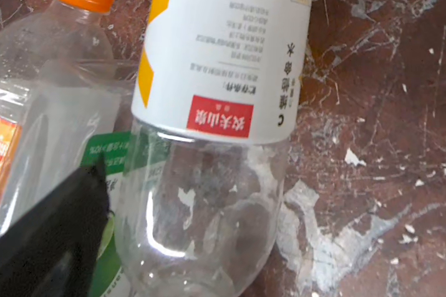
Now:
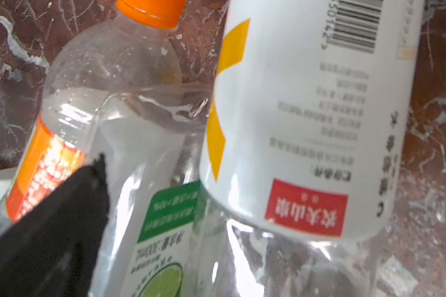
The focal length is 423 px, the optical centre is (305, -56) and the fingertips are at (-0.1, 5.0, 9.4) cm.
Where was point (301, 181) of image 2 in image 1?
[216, 95]
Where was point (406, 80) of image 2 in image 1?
[301, 21]
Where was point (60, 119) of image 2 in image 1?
out of view
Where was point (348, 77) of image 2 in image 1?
[252, 13]
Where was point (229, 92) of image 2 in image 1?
[157, 34]
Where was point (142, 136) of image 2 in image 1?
[80, 94]
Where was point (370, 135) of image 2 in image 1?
[271, 59]
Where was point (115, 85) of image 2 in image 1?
[52, 58]
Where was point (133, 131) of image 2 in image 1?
[71, 91]
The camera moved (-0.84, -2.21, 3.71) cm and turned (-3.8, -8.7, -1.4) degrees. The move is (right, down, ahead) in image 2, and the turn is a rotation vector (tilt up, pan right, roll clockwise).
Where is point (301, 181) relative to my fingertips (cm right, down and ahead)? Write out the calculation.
Match in image 1: (216, 95)
Lens distortion: small
With the camera's turn undone = (216, 95) rotated by (3.8, 8.7, 1.4) degrees = (279, 60)
Disparity in y = 60 − 181 = -121 px
Pixels from centre = 60 − (-56) = 116 px
Depth = (focal length × move down − pixels from centre × move ahead) ÷ disparity = (423 × (-2.21) − 116 × 3.71) ÷ (-121) = (-934.83 − 430.36) ÷ (-121) = -1365.19 ÷ (-121) = 11.3 cm
Right of the camera ≈ -0.1 cm
Down from the camera ≈ 6.0 cm
From the fingertips = (right, down, depth) − fingertips = (-0.1, 6.0, 11.3) − (-0.1, 5.0, 9.4) = (0.0, 1.0, 1.9) cm
Between the fingers? maybe
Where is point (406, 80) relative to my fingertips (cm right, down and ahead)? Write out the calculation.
Match in image 1: (301, 21)
Lens distortion: small
With the camera's turn undone = (301, 21) rotated by (3.8, 8.7, 1.4) degrees = (364, -6)
Disparity in y = -6 − 80 = -86 px
Pixels from centre = -6 − (-56) = 50 px
Depth = (focal length × move down − pixels from centre × move ahead) ÷ disparity = (423 × (-2.21) − 50 × 3.71) ÷ (-86) = (-934.83 − 185.5) ÷ (-86) = -1120.33 ÷ (-86) = 13.0 cm
Right of the camera ≈ 3.1 cm
Down from the camera ≈ 3.9 cm
From the fingertips = (right, down, depth) − fingertips = (3.1, 3.9, 13.0) − (-0.1, 5.0, 9.4) = (3.2, -1.1, 3.6) cm
Between the fingers? no
